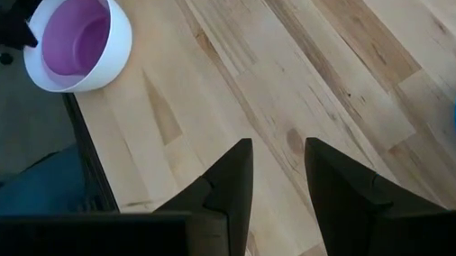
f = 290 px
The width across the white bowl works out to 6 inches.
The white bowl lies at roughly 16 inches from the camera.
